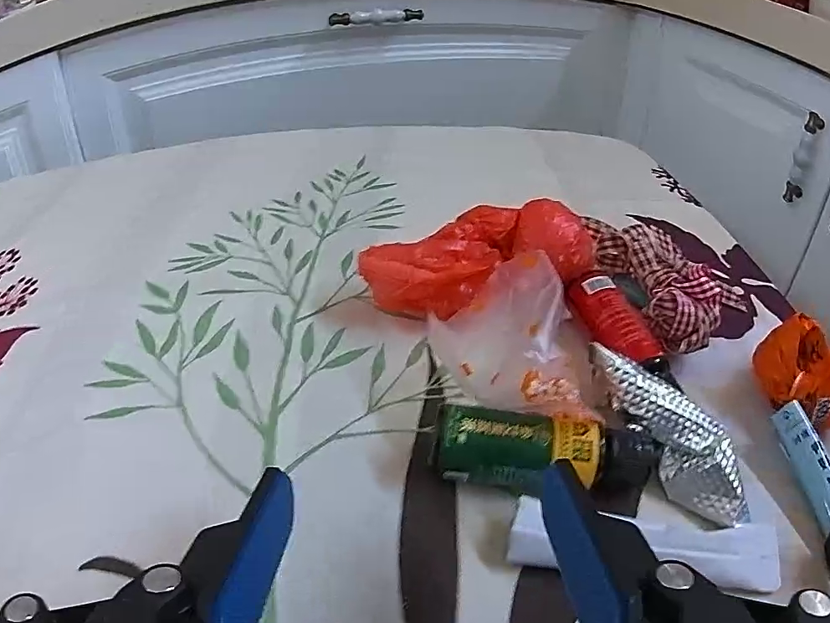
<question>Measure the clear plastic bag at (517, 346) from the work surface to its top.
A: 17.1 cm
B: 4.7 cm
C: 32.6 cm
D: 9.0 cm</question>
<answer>B</answer>
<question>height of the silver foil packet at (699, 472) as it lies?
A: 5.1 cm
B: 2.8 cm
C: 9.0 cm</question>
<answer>B</answer>
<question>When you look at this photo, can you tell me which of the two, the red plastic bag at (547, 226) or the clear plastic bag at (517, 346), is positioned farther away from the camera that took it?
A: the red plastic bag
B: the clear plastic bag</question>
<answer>A</answer>
